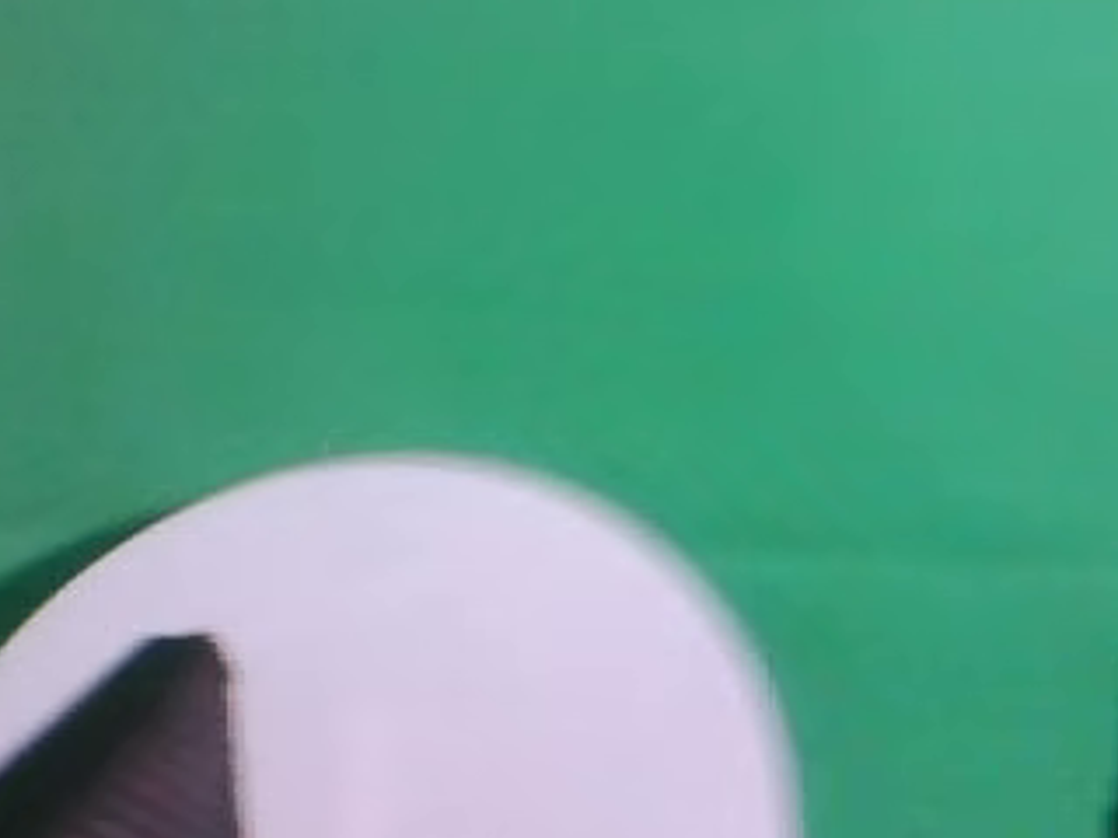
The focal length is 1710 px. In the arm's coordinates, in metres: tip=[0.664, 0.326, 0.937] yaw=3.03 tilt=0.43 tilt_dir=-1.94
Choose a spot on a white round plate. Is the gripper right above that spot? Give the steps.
White round plate: at (518, 773)
Spot straight below the gripper: (584, 589)
Gap right in the picture ≈ -0.008 m
Gap up in the picture ≈ -0.025 m
Picture right, in the arm's axes = (cos(yaw), sin(yaw)) = (cos(3.03), sin(3.03)) = (-0.994, 0.111)
Picture up, in the arm's axes = (-sin(yaw), cos(yaw)) = (-0.111, -0.994)
Move = gap right × picture right + gap up × picture up = -0.008 × (-0.994, 0.111) + (-0.025) × (-0.111, -0.994) = (0.011, 0.024) m
Goal = tip + move = (0.664, 0.326) + (0.011, 0.024) = (0.675, 0.350) m
Length of the move = √(0.011² + 0.024²) = 0.026 m
Lined up (within 0.02 m)? 0.026 ≥ 0.02, so no
